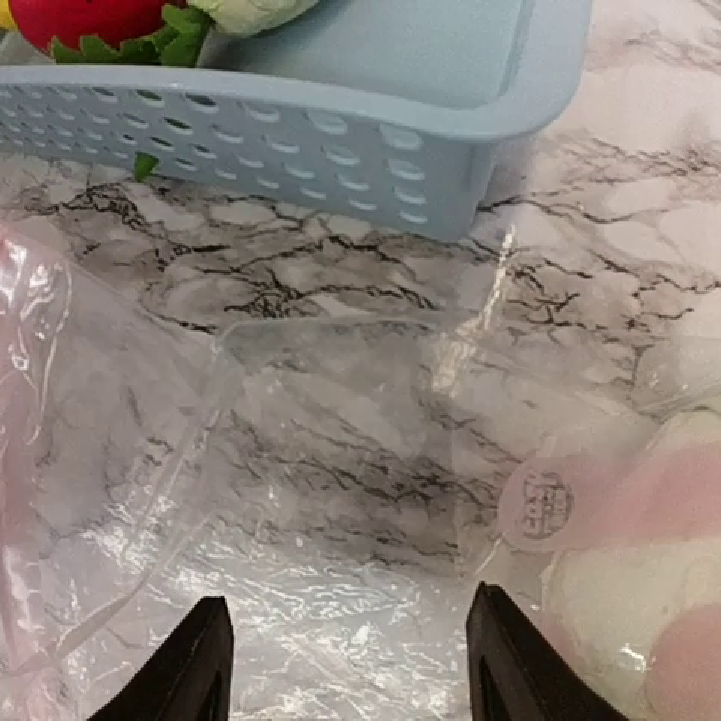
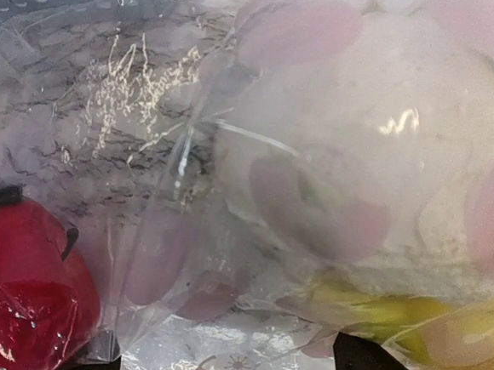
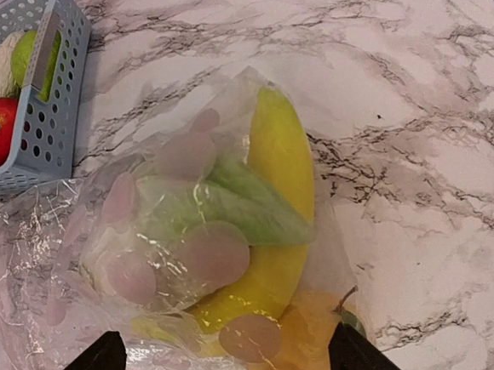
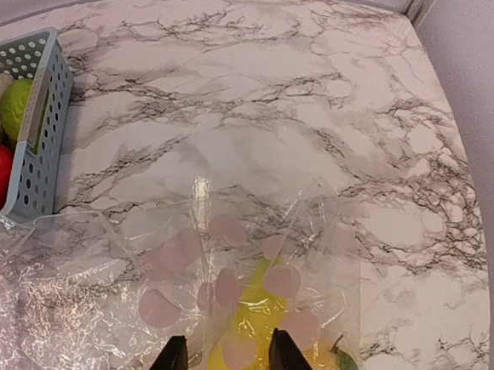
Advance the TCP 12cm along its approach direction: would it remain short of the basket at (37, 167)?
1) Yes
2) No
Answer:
1
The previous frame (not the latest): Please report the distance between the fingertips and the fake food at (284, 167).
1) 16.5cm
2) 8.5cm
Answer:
2
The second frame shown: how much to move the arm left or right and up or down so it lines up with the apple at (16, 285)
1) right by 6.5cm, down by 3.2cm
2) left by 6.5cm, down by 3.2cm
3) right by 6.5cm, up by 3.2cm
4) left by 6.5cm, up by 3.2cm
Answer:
4
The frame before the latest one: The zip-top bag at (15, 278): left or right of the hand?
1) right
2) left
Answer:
2
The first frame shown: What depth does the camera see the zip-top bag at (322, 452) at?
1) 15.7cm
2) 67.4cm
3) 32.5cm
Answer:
1
